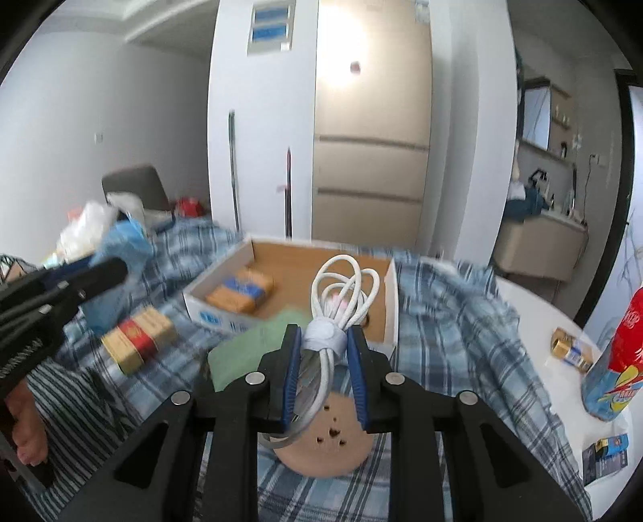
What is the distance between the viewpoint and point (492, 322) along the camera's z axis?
9.36 inches

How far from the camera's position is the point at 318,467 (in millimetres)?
131

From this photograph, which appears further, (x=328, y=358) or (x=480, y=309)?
(x=480, y=309)

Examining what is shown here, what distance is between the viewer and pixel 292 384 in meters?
0.080

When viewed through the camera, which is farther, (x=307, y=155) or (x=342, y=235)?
(x=307, y=155)

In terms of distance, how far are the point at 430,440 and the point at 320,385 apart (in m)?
0.058

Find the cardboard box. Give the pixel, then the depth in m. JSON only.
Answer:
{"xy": [289, 276], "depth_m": 0.382}

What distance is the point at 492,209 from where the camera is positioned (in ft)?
3.388

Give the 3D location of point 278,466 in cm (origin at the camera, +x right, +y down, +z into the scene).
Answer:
(-3.2, 15.0, 14.0)

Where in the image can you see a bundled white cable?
(342, 297)

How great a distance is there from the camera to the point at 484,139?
2.901 feet

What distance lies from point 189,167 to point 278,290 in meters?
3.461

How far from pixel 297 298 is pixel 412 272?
19.7cm

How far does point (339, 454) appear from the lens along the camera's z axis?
0.463ft

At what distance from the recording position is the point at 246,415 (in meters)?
0.059

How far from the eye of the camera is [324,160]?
1039 millimetres

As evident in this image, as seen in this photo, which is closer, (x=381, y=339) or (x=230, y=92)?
(x=381, y=339)

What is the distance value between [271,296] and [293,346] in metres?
0.247

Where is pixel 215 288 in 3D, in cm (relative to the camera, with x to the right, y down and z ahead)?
(-14.4, 2.8, 31.7)
